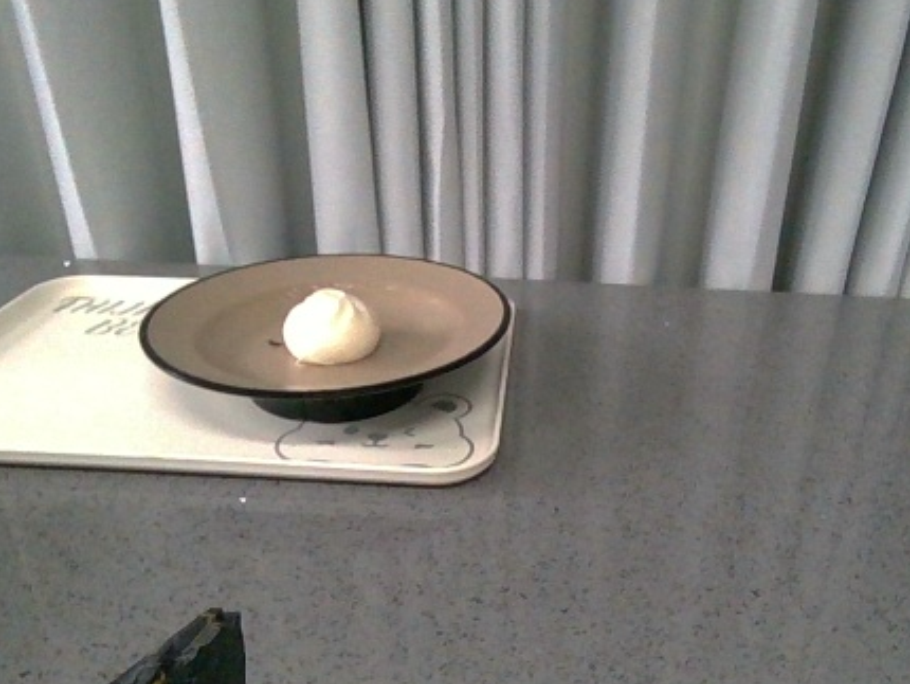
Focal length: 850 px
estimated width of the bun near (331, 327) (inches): 2.2
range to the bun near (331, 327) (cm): 50.1
